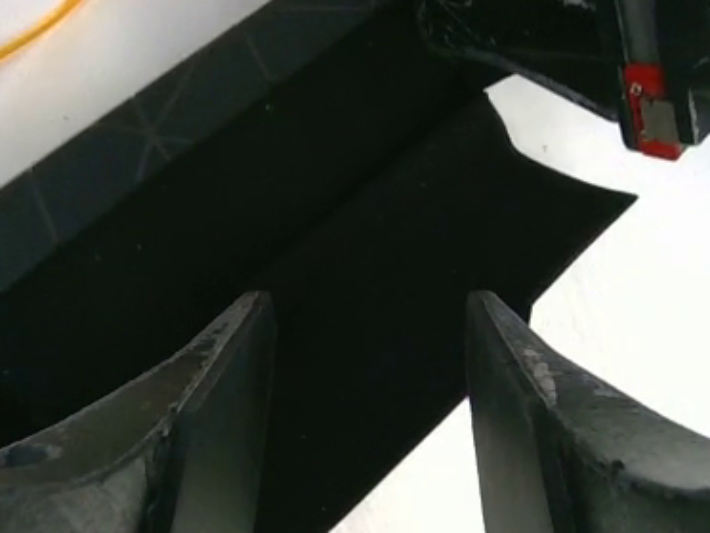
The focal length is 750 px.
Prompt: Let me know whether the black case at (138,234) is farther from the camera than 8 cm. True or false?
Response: True

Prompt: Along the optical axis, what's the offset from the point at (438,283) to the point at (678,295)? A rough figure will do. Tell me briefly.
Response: The point at (678,295) is farther by 7 cm.

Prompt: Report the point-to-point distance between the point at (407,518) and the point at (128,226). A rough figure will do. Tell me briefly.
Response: My estimate is 13 cm.

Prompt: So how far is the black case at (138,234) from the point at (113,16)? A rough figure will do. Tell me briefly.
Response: I'd say 8 cm.

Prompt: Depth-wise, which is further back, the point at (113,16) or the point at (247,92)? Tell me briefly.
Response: That's the point at (113,16).

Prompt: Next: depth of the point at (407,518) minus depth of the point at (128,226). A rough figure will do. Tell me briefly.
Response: The gap is 7 cm.

